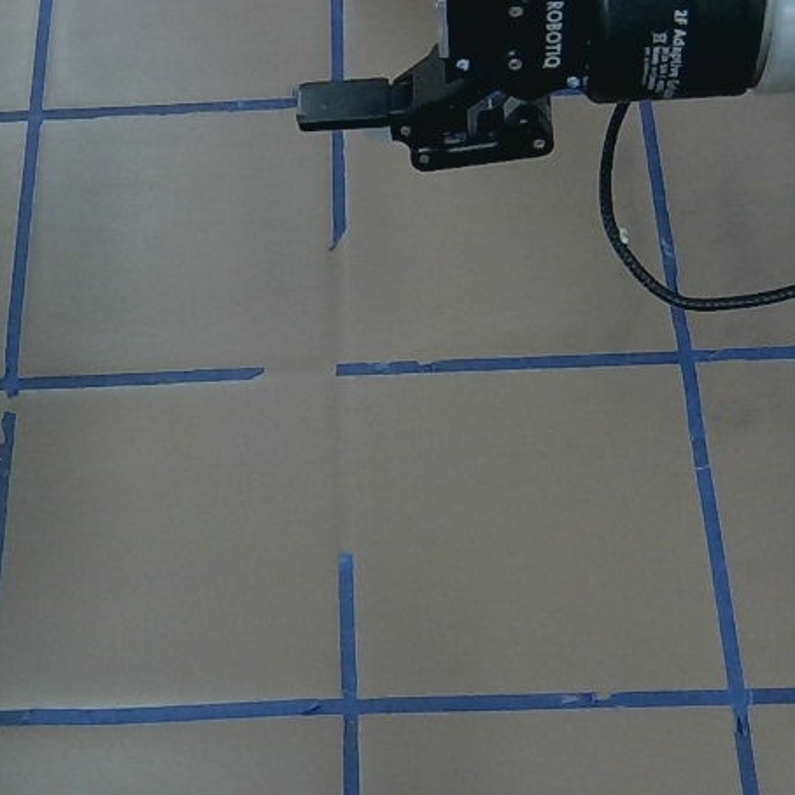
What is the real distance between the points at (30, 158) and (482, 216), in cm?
36.2
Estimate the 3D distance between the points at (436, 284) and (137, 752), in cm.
39.1
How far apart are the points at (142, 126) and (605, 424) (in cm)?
43.4
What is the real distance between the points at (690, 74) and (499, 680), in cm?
46.5
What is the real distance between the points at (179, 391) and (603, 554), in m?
0.316
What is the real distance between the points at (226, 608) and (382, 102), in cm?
42.0
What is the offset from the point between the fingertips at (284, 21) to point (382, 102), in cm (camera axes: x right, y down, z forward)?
3.9, 2.4, 3.1
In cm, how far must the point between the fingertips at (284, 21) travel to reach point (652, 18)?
13.7
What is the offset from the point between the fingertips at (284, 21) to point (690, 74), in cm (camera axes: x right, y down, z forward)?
14.5, 2.9, -3.5
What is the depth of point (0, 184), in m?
0.962
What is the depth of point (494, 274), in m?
0.909
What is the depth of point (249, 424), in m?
0.870
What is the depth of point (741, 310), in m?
0.887
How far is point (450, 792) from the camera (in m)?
0.761
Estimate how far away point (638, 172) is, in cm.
94.2
